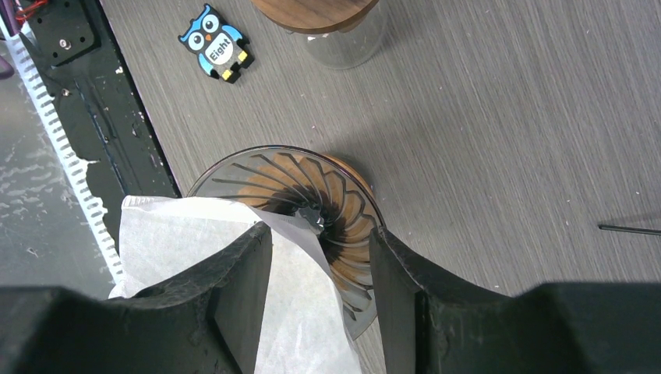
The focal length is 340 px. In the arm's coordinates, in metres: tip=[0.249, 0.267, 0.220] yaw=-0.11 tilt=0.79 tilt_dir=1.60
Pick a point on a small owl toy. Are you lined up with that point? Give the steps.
Small owl toy: at (212, 39)
Where the gripper would land if lowered straight down: (319, 232)
Error right in the image ≈ -0.140 m
Error up in the image ≈ 0.154 m
Image right, in the arm's axes = (cos(yaw), sin(yaw)) = (cos(-0.11), sin(-0.11)) = (0.994, -0.110)
Image up, in the arm's axes = (-sin(yaw), cos(yaw)) = (0.110, 0.994)
Move = error right × image right + error up × image up = -0.140 × (0.994, -0.110) + 0.154 × (0.110, 0.994) = (-0.122, 0.168) m
Target = tip + move = (0.249, 0.267) + (-0.122, 0.168) = (0.127, 0.435) m
Length of the move = √((-0.122)² + 0.168²) = 0.208 m
Lined up (within 0.02 m)? 0.208 ≥ 0.02, so no
